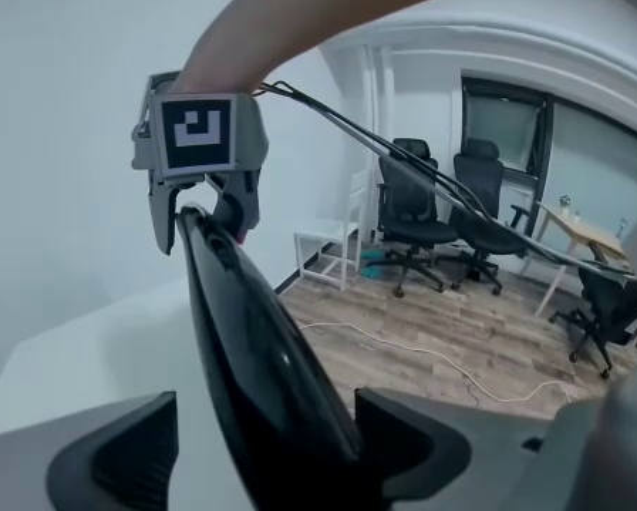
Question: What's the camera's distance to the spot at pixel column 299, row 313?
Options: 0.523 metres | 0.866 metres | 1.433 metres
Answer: 1.433 metres

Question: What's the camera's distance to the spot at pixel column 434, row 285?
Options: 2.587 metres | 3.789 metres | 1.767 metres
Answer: 1.767 metres

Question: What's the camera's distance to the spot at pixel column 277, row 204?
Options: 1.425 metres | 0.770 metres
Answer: 1.425 metres

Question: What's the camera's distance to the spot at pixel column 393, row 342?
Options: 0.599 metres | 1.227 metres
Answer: 1.227 metres

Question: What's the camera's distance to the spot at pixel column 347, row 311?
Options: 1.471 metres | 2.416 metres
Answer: 1.471 metres

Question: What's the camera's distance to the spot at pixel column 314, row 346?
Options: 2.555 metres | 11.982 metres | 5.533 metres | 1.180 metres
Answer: 1.180 metres

